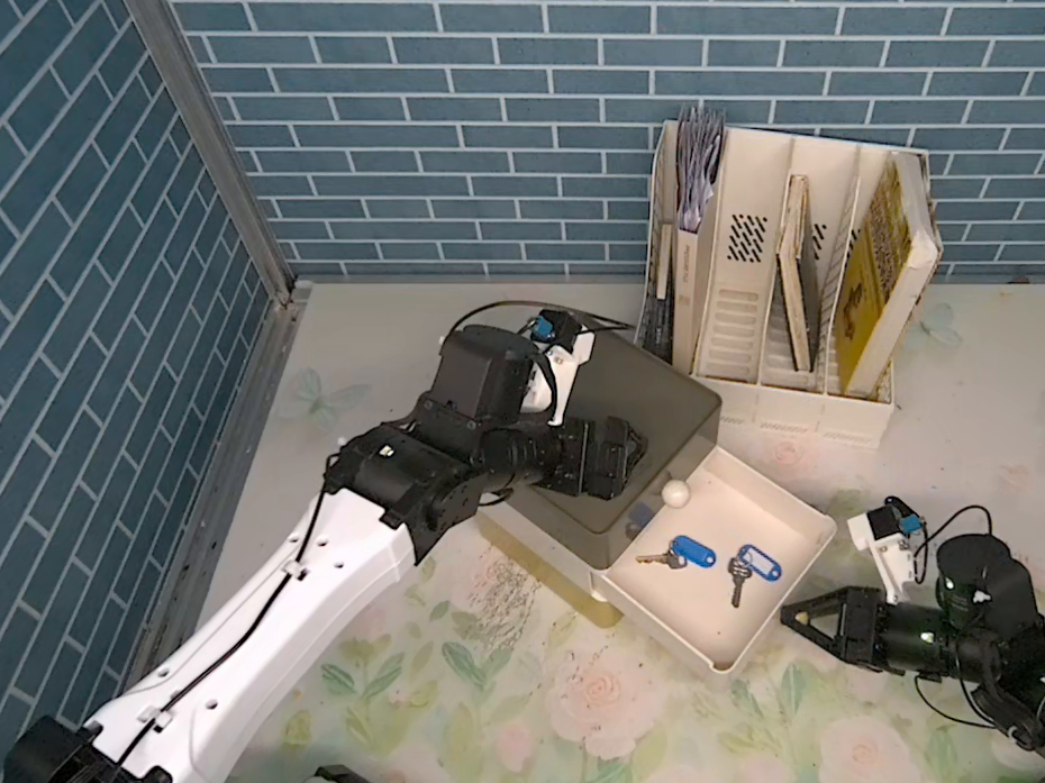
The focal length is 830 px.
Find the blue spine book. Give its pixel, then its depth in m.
(696, 185), 0.901 m
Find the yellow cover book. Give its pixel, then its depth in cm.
(889, 219), 97.4 cm
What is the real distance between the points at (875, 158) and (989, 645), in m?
0.605
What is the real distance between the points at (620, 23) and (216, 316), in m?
0.653
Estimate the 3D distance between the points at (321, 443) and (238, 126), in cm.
42.1
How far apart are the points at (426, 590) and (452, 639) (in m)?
0.066
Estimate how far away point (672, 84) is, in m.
1.025
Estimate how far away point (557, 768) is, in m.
0.814
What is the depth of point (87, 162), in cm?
84.2
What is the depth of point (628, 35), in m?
0.972
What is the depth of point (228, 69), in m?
1.001
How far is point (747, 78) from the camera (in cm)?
101.0
